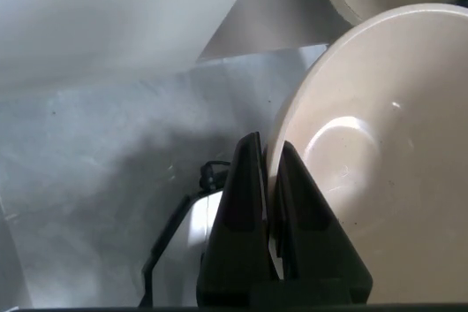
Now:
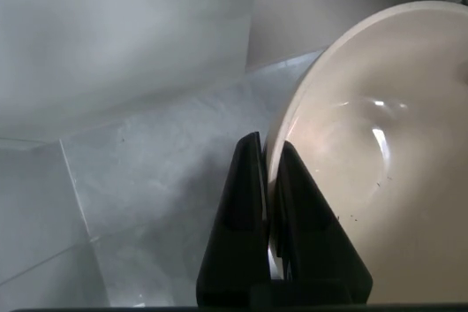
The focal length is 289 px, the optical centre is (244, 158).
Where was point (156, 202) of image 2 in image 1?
[88, 179]
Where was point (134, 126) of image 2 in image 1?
[68, 100]
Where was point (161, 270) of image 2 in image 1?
[88, 248]
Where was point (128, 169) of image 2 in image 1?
[58, 143]
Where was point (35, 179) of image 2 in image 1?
out of view
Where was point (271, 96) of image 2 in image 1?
[209, 87]
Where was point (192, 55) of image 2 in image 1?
[165, 41]
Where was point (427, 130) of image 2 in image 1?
hidden
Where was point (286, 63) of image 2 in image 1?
[224, 59]
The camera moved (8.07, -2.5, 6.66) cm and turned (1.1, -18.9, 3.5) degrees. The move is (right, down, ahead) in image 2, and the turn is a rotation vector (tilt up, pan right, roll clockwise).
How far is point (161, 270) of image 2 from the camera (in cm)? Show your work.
In image 1: (88, 248)
Lens distortion: small
With the camera's turn undone = (88, 248) rotated by (-1.1, 18.9, -3.5) degrees = (200, 250)
Parallax in x = 200 − 161 = 39 px
Pixels from centre = 200 − 244 = -44 px
Depth = (focal length × move right − pixels from centre × move ahead) ÷ parallax = (289 × 8.07 − (-44) × 6.66) ÷ 39 = (2332.23 − (-293.04)) ÷ 39 = 2625.27 ÷ 39 = 67.3 cm
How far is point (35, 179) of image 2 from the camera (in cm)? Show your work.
In image 1: out of view, so can't triangulate
Depth ≈ 53.8 cm
